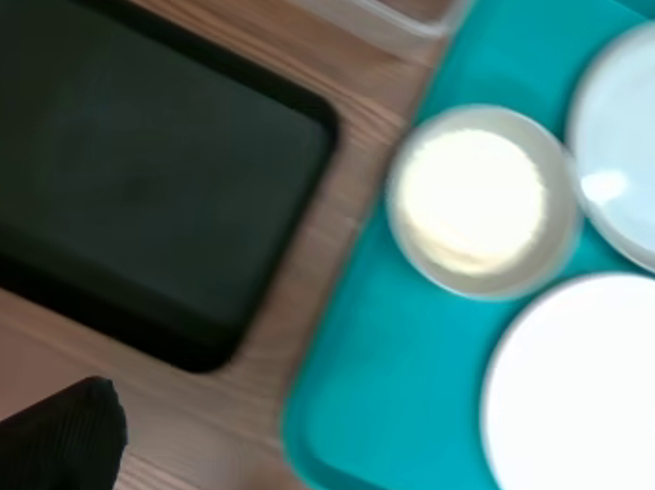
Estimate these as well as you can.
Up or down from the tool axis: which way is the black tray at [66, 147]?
down

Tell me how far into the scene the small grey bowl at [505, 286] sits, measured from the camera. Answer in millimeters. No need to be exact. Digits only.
398

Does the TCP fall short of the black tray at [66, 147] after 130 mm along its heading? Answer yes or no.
yes

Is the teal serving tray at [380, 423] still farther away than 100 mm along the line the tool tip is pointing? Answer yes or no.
yes

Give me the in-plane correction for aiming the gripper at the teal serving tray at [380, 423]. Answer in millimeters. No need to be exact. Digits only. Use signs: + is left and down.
(+22, +247)

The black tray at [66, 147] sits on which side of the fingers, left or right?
left

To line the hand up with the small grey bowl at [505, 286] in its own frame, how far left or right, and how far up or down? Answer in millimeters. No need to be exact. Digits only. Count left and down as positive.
(-61, +156)

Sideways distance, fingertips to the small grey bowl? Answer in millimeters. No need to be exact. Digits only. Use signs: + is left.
-61

